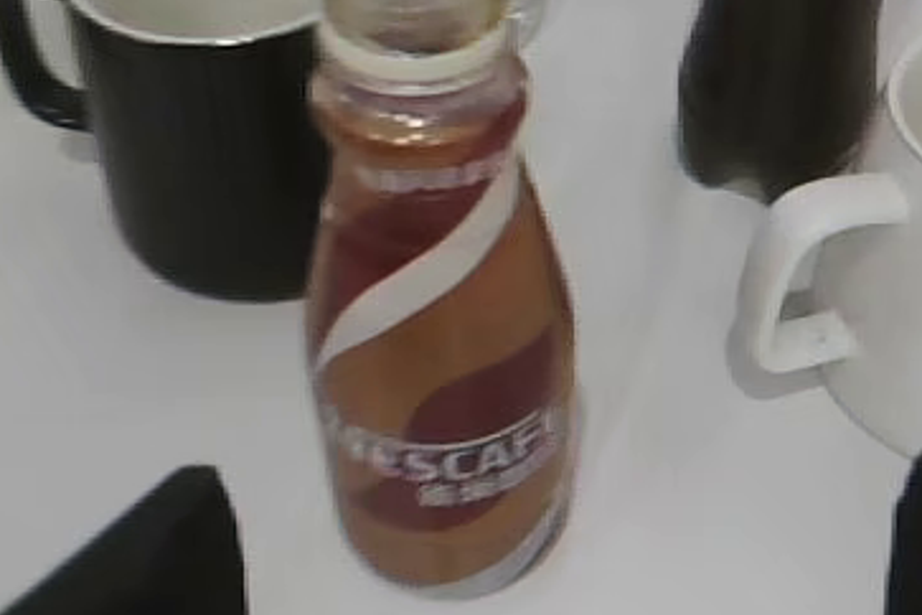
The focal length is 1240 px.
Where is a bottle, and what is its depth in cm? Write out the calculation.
Position in the image: (438, 306)
Opposite edges: (316, 248), (552, 242)
Size in pixels = √((552 - 316)² + (248 - 242)²) = 236 px
True size ≈ 4.4 cm
Distance from the camera = focal length · true size / size in pixels = 1240 · 4.4 / 236 = 23.1 cm
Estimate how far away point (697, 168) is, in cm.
38.9
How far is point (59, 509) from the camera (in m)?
0.305
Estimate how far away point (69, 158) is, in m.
0.389
